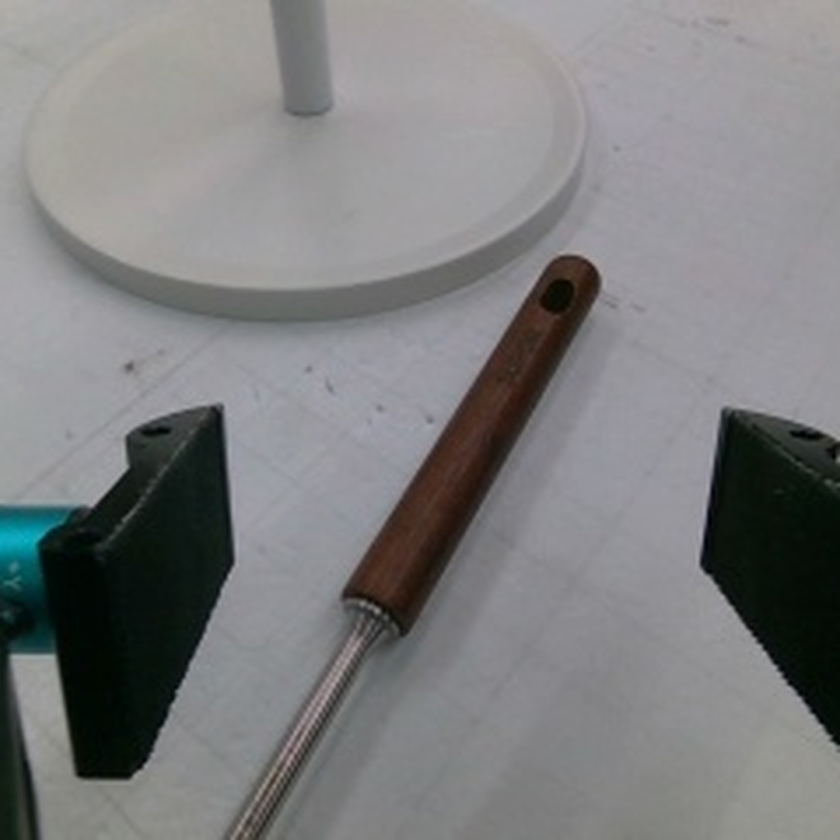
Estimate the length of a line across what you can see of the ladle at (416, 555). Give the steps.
Physical span: about 1.7 cm
Endpoints: (380, 534), (443, 571)
Apparent span = sqrt((443 - 380)^2 + (571 - 534)^2) = 73 px
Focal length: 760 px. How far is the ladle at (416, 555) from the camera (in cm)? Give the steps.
Depth = focal length * physical span / apparent span = 760 * 1.7 / 73 = 17.7 cm
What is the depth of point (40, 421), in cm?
21.3
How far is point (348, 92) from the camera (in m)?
0.294
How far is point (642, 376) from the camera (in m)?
0.221
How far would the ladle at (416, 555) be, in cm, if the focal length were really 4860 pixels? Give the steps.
Depth = focal length * physical span / apparent span = 4860 * 1.7 / 73 = 113.2 cm
